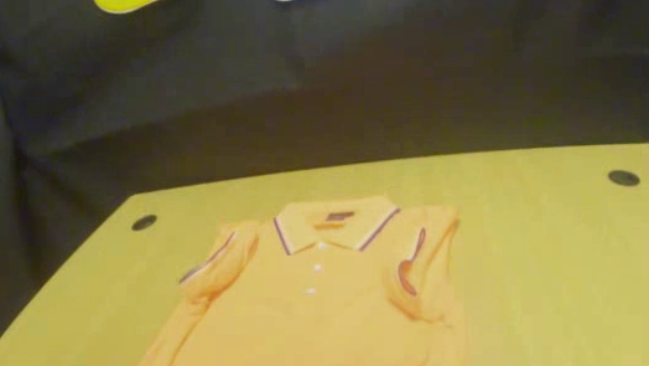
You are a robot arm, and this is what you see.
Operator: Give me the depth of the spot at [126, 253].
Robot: 60.0 cm
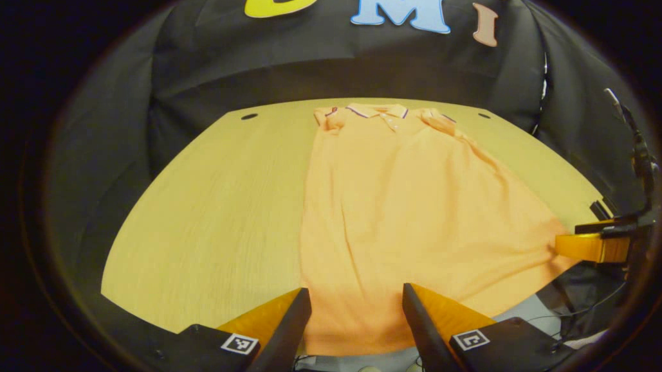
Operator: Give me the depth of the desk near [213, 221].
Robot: 23.5 cm
